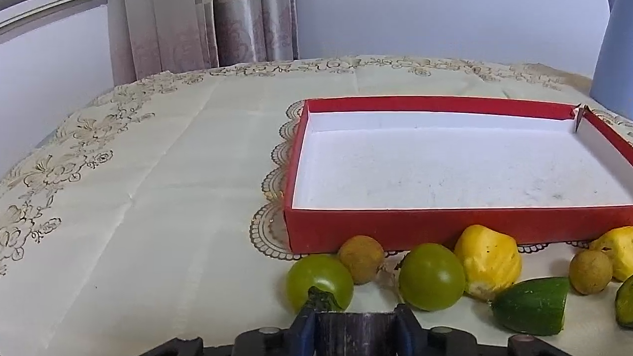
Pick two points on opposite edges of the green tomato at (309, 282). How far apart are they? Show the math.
Actual size ≈ 3.3 cm
Opposite edges: (286, 283), (352, 281)
Apparent size = √((352 - 286)² + (283 - 281)²) = 66 px
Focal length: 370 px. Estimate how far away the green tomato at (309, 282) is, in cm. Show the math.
Depth = focal length × actual size / apparent size = 370 × 3.3 / 66 = 18.5 cm
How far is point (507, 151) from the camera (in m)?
0.334
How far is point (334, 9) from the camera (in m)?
1.143
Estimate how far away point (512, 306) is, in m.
0.174
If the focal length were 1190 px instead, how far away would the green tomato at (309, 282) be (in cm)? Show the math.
Depth = focal length × actual size / apparent size = 1190 × 3.3 / 66 = 59.5 cm
